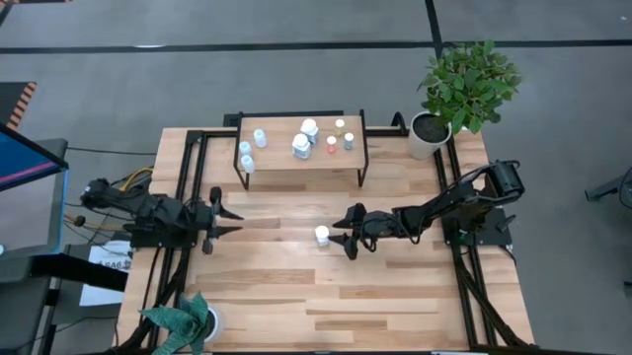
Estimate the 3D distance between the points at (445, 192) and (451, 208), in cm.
4.2
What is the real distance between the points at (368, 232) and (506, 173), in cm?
37.4
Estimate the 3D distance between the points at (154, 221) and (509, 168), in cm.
85.7
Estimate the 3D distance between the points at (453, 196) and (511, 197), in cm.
11.2
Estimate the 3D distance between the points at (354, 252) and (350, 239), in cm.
3.9
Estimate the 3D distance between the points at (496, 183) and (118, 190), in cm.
96.1
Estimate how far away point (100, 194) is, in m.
0.87
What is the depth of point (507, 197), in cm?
66.4
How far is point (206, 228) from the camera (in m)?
0.86
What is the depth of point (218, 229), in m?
0.85
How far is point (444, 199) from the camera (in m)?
0.74
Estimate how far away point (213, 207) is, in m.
0.88
